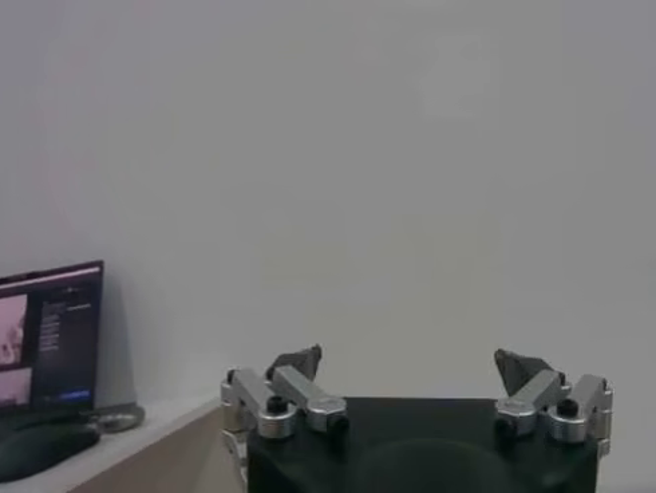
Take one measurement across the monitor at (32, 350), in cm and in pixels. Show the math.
True size ~ 23.5 cm
Edges: (32, 272), (32, 409)
Size in pixels = 409 - 272 = 137 px
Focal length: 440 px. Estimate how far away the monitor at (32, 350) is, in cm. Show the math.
Depth = focal length * true size / size in pixels = 440 * 23.5 / 137 = 75.5 cm
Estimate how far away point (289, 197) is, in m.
0.700
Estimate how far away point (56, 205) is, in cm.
79.2
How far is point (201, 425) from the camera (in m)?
0.729
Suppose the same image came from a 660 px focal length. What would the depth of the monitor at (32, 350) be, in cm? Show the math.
Depth = focal length * true size / size in pixels = 660 * 23.5 / 137 = 113.2 cm
